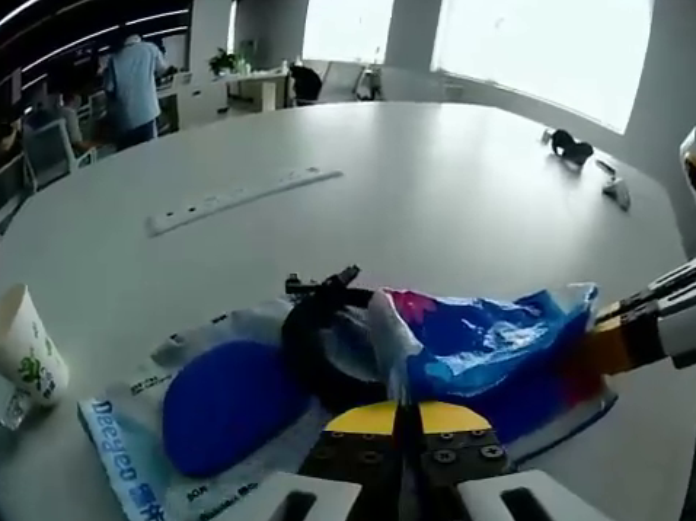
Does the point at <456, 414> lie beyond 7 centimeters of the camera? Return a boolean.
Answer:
True
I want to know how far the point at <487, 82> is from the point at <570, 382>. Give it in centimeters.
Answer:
258.4 centimeters.
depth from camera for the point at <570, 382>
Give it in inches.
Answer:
4.7 inches.
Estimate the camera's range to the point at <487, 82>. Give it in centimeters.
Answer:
198.4 centimeters.
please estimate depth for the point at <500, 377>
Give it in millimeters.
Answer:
114 millimeters.
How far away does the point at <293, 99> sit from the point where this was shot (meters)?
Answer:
2.311 meters.
